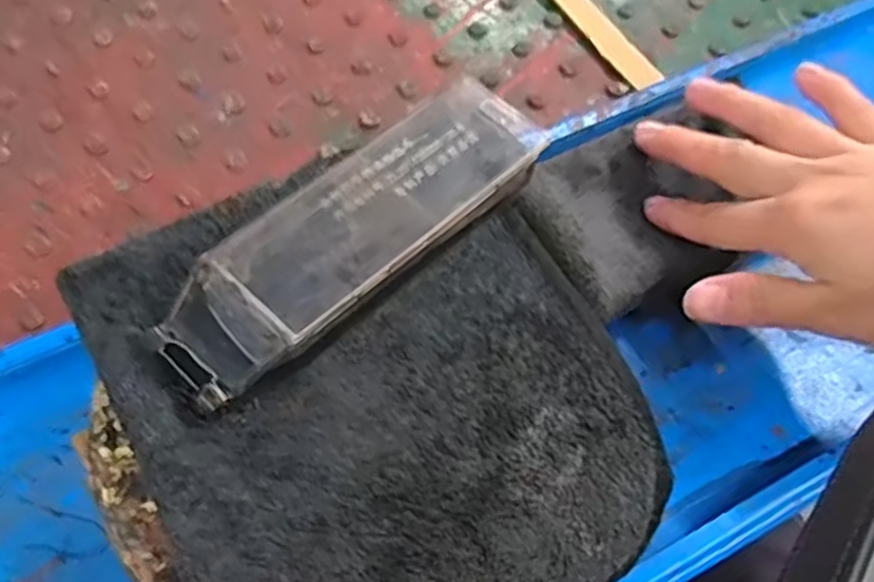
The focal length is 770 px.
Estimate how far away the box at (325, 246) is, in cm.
25.7
